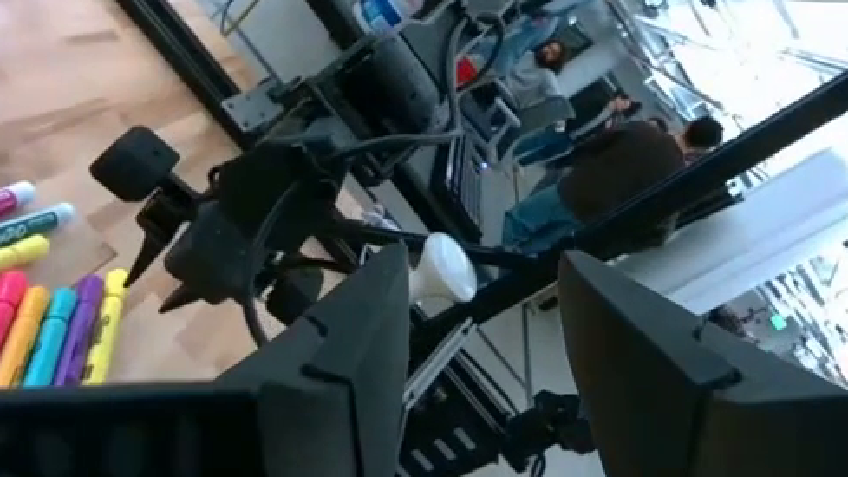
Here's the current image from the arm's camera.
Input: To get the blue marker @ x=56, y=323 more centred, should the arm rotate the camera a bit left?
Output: yes
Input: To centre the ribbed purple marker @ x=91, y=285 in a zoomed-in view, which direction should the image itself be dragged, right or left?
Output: right
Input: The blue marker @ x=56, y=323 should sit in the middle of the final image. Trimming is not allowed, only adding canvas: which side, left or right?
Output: left
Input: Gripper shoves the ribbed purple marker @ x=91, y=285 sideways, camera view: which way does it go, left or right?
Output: left
